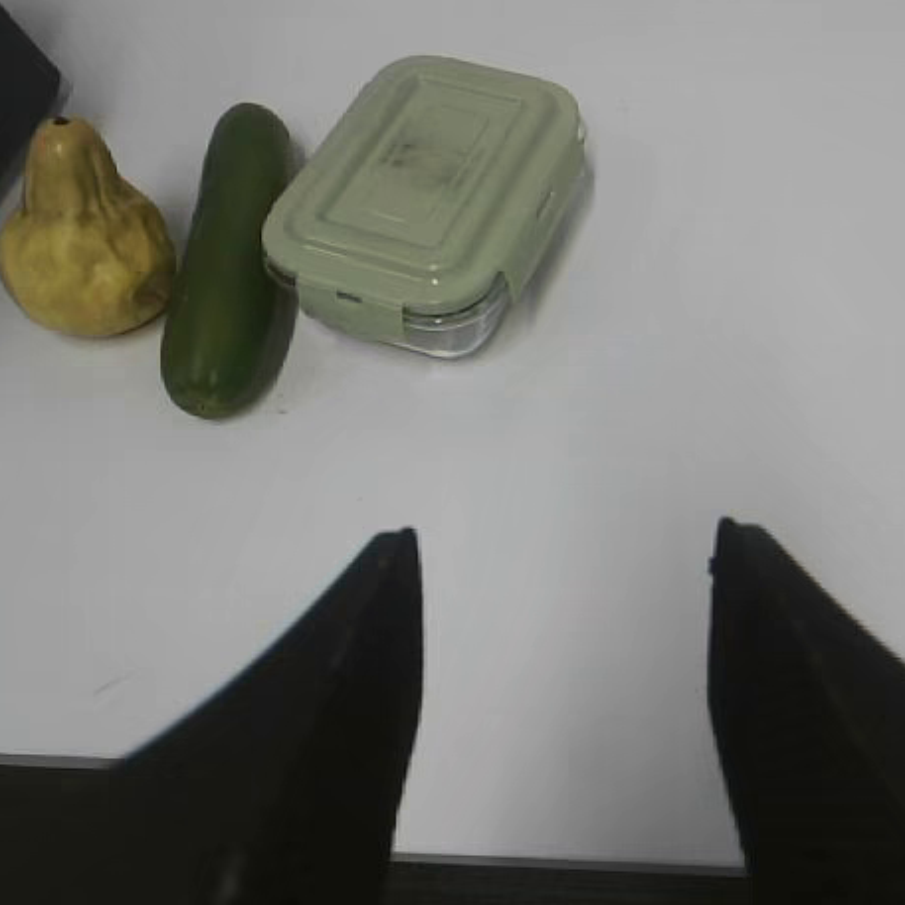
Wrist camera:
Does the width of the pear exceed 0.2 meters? No
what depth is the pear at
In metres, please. 0.387 meters
